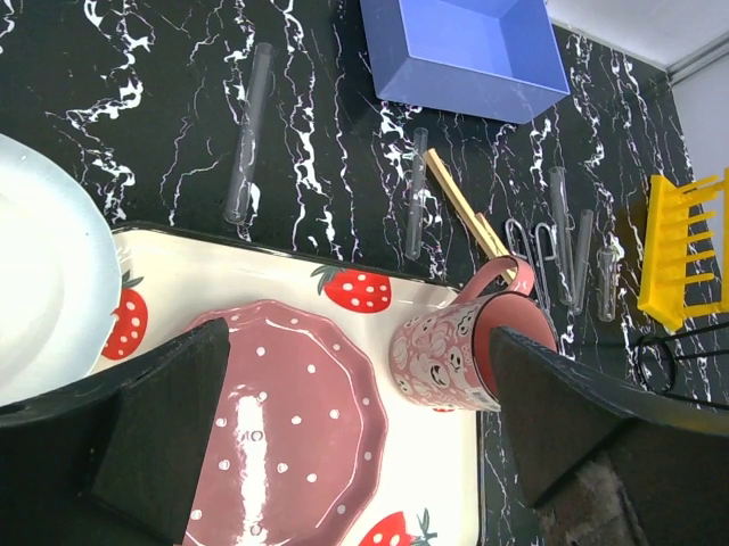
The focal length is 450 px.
Prompt: If the camera stays put, does the strawberry-print tray seen at (183,275) need to go right or left to end up horizontally centred?
Options: right | left
Response: right

Prompt: Straight-line check: does the pink plate seen at (289,477) lie more than 40 centimetres from the fingertips?
Options: No | Yes
Response: No

Prompt: Where is the strawberry-print tray seen at (183,275) vertically in the frame compared to the pink plate seen at (289,477), up or down?
Options: up | down
Response: up

Prompt: Is it true that advancing the gripper 7 centimetres would make its fingertips overshoot the strawberry-print tray seen at (183,275)?
Options: No | Yes
Response: No

